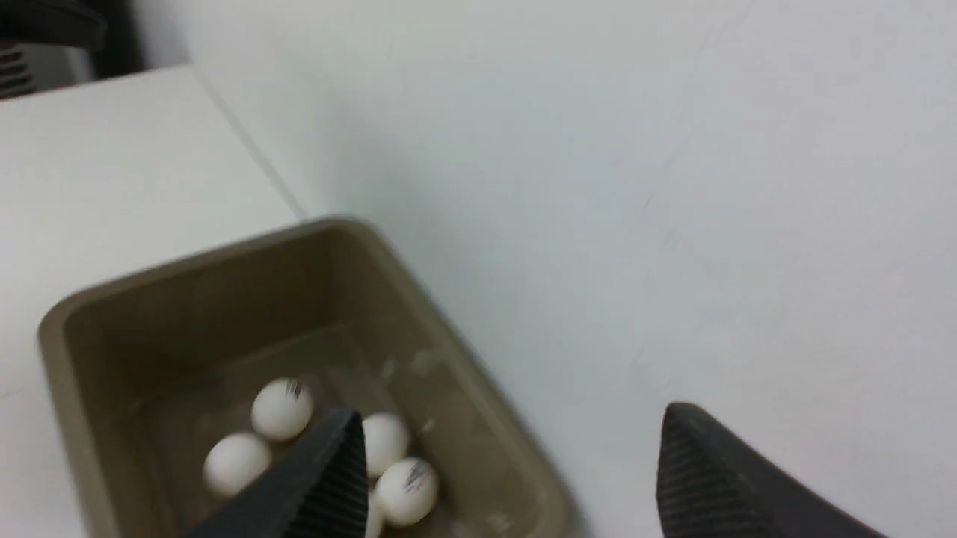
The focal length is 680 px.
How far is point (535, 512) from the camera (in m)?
0.384
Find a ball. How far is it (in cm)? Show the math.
Location: (280, 415)
Edge pixels: (267, 439), (297, 380)
Size in the image = sqrt((297 - 267)^2 + (439 - 380)^2) = 66 px
True size ≈ 4.4 cm
Distance = focal length * true size / size in the image = 680 * 4.4 / 66 = 45.3 cm
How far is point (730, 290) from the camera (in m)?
0.261
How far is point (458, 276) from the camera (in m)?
0.440
